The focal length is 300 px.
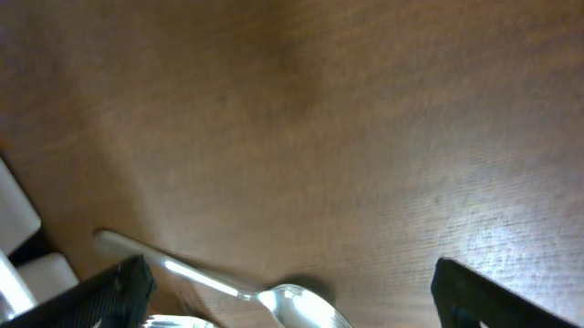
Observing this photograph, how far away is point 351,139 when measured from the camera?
163mm

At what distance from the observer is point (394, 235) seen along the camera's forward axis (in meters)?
0.176

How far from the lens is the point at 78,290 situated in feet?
0.226

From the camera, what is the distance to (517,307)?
0.203 feet

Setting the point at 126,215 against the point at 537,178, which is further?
the point at 126,215

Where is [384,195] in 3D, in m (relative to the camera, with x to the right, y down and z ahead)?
(0.055, 0.019, 0.170)

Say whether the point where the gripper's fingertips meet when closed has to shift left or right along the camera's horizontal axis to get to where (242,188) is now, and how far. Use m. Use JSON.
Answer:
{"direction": "left", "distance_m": 0.029}

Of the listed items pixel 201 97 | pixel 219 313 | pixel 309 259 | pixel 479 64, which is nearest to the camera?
pixel 479 64

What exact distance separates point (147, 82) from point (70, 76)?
51mm

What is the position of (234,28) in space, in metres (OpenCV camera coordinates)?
(-0.029, -0.071, 0.155)

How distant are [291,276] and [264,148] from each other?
0.088 meters

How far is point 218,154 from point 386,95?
0.101 metres

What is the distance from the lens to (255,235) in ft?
0.626

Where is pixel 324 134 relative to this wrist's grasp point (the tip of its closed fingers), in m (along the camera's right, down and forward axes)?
(0.020, -0.051, 0.070)

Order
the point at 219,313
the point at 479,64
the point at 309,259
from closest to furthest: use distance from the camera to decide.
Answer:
the point at 479,64 < the point at 309,259 < the point at 219,313

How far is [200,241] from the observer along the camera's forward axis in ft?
0.653

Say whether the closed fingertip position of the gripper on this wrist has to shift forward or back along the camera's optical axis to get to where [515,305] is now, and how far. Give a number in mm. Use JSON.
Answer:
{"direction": "back", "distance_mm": 32}

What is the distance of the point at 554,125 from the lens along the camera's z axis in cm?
14.6

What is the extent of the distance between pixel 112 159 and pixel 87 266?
9.4cm

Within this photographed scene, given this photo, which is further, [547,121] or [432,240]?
[432,240]

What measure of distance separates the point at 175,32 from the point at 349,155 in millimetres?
117

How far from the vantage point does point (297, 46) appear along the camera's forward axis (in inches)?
6.03

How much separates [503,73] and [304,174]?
11.2cm

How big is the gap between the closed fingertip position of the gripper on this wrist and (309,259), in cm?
10.0

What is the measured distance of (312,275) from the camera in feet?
0.634

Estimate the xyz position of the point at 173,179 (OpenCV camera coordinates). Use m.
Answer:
(-0.073, 0.010, 0.188)

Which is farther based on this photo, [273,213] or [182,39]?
[273,213]
